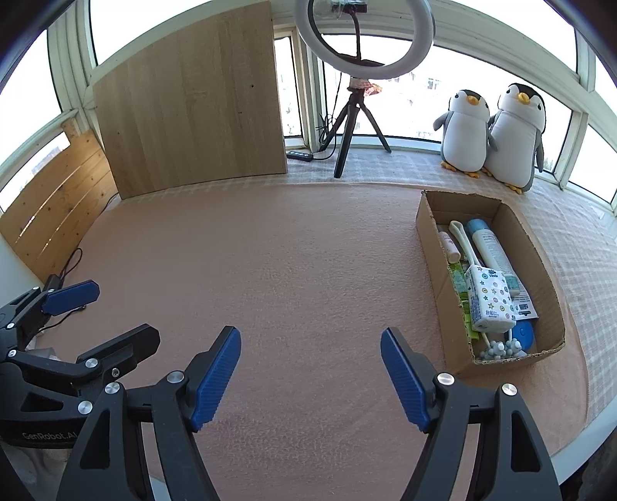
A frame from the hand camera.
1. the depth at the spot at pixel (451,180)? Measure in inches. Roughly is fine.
From where the picture was taken, the spot at pixel (451,180) is about 18 inches away.
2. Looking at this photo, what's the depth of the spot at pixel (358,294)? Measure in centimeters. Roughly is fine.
Relative to the camera, the spot at pixel (358,294) sits at a depth of 29 centimeters.
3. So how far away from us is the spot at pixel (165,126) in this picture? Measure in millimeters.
The spot at pixel (165,126) is at a depth of 421 millimeters.
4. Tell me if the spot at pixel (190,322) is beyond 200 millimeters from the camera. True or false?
True
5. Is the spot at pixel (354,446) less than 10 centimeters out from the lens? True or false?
False
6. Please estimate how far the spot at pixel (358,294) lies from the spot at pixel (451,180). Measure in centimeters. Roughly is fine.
The estimated distance from the spot at pixel (451,180) to the spot at pixel (358,294) is 38 centimeters.
